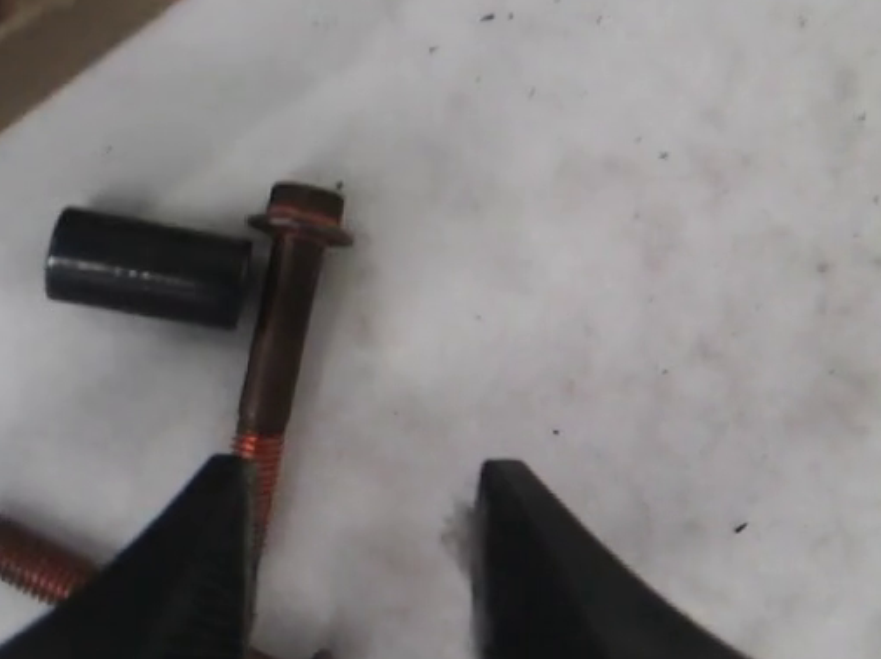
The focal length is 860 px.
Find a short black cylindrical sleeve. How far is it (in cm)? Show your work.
Position in the image: (145, 269)
Edge pixels: (49, 250), (250, 287)
Size in the image = sqrt((250 - 49)^2 + (287 - 250)^2) = 204 px
Physical size: about 3.5 cm
Distance from the camera = focal length * physical size / size in the image = 860 * 3.5 / 204 = 14.8 cm
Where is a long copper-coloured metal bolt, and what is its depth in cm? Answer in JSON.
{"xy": [281, 316], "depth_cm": 15.9}
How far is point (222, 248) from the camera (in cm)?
15.6
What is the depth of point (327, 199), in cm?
16.1
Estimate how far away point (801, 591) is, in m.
0.182
